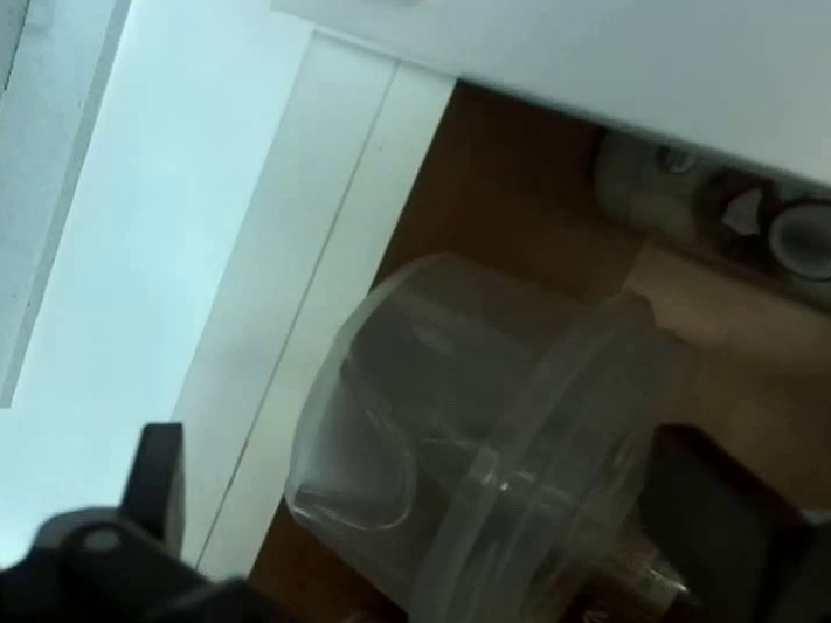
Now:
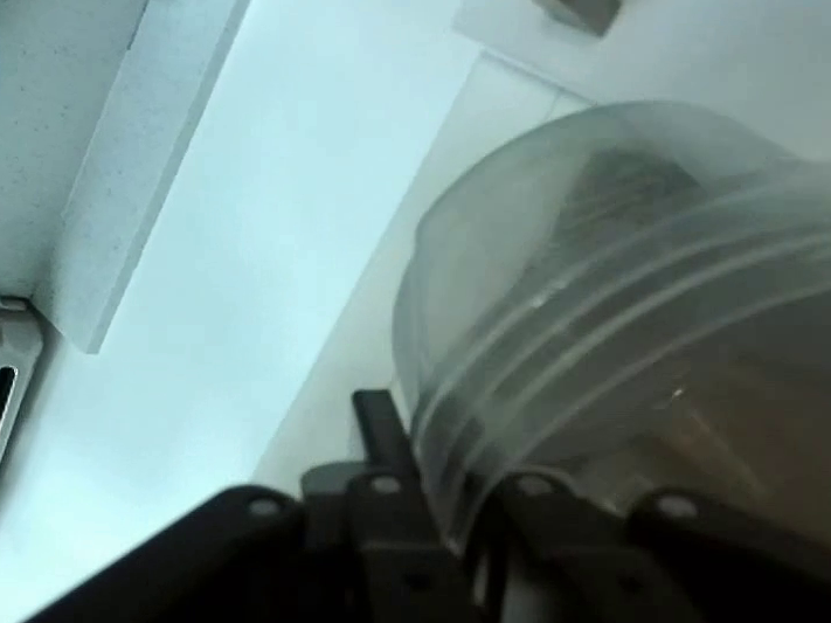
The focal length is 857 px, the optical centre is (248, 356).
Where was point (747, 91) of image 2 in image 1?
[584, 36]
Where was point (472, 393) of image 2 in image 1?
moved
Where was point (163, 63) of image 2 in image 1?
[40, 100]
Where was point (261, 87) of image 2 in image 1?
[142, 112]
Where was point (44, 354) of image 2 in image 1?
out of view
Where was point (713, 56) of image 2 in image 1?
[544, 2]
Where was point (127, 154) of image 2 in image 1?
[16, 197]
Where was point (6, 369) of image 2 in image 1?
out of view
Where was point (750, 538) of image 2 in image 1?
on the gripper
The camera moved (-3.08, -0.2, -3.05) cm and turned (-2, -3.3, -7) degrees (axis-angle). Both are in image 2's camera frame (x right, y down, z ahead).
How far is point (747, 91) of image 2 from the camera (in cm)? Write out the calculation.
In image 1: (584, 36)
Lens distortion: small
Corrected for the turn = (584, 36) rotated by (2, 3.3, 7) degrees = (687, 41)
Shift in x = 687 − 747 = -60 px
Pixels from centre = 687 − 248 = 439 px
Depth = (focal length × move right − pixels from centre × move ahead) ÷ shift = (857 × (-3.08) − 439 × (-3.05)) ÷ (-60) = (-2639.56 − (-1338.95)) ÷ (-60) = -1300.61 ÷ (-60) = 21.7 cm
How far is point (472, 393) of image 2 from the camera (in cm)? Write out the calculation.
In image 1: it moved, so can't triangulate
Depth ≈ 15.3 cm
